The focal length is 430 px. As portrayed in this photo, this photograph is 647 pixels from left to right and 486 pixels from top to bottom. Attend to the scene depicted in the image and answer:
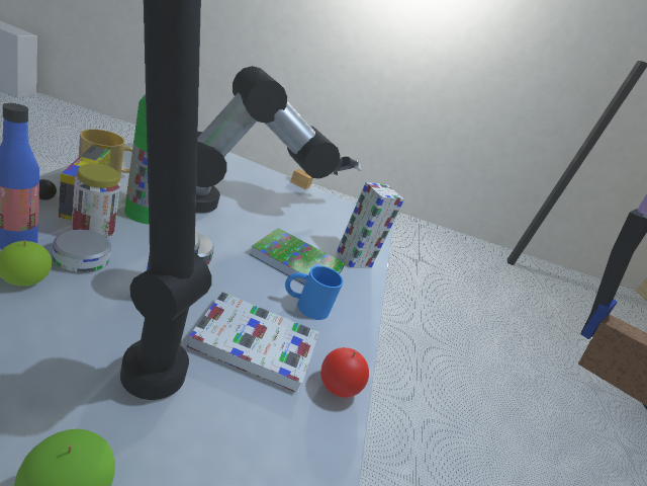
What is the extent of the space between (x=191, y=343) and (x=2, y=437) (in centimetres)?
24.4

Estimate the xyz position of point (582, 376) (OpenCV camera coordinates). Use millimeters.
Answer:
(1415, 725, 2345)

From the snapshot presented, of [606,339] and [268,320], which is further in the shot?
[268,320]

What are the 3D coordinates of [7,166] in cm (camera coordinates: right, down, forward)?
(-46.1, -11.1, 62.7)

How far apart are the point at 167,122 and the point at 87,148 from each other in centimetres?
61.3

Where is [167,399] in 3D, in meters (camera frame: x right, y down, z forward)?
(-0.206, 0.206, 0.567)

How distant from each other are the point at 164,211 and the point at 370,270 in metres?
0.659

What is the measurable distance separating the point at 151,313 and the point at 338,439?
31.3 centimetres

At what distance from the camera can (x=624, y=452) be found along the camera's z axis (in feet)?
6.326

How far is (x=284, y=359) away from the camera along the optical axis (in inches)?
26.21

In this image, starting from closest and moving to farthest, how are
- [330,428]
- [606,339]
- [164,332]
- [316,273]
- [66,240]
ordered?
[606,339] < [164,332] < [330,428] < [66,240] < [316,273]

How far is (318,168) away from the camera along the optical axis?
100.2 centimetres

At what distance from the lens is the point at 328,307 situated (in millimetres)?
803

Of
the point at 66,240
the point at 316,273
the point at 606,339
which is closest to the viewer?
the point at 606,339

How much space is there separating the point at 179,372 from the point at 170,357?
0.092 feet

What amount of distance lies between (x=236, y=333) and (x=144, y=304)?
8.25 inches

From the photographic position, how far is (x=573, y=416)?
6.626 ft

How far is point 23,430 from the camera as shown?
47.6 centimetres

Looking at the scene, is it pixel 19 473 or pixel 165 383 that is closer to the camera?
pixel 19 473

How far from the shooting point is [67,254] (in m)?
0.684

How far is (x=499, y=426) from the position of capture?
179.5 centimetres

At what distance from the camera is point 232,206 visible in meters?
1.075
